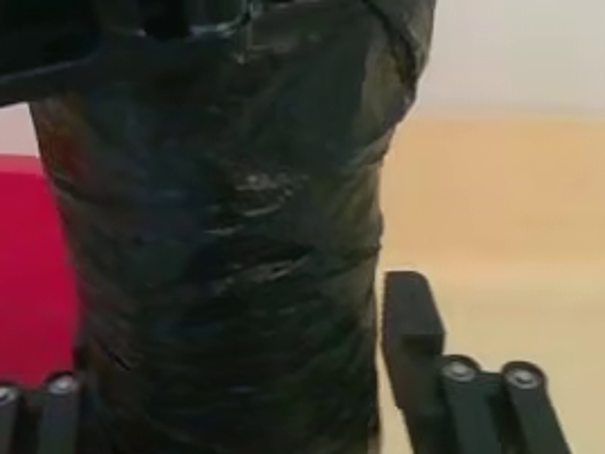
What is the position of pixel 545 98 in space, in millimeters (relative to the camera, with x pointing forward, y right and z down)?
(415, 111, -60)

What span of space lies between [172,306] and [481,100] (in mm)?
334

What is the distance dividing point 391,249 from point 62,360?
5.94 inches

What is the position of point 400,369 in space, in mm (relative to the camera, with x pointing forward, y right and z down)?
(145, 15, 22)

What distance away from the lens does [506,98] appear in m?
0.42

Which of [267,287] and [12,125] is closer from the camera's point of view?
[267,287]

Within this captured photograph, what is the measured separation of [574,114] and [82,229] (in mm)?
352

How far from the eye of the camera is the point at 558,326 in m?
0.39

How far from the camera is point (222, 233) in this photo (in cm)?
9.9

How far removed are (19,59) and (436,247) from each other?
33.7cm

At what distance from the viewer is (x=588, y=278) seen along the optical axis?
1.356 ft

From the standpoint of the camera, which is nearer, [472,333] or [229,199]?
[229,199]

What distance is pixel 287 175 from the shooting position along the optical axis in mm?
97

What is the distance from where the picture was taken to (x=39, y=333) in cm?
36.8

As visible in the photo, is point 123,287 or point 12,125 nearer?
point 123,287

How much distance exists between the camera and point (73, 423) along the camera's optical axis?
0.12m

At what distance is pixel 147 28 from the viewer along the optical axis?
0.07 m

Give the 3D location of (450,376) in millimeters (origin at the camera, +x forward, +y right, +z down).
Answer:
(140, 22, 22)

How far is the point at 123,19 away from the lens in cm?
7.3

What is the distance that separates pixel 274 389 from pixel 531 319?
29.7cm
